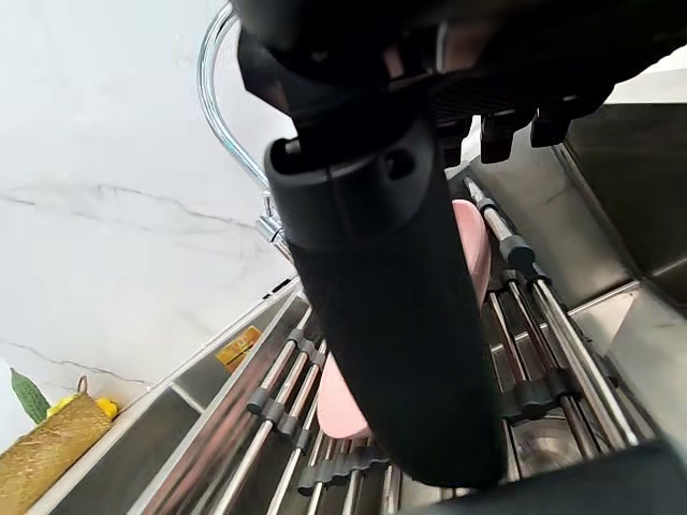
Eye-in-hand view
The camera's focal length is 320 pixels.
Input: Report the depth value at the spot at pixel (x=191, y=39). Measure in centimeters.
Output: 41.2
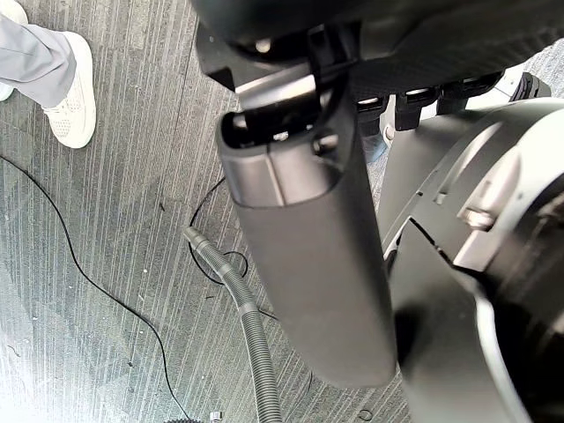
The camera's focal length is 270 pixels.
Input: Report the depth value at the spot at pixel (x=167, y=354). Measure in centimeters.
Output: 80.5
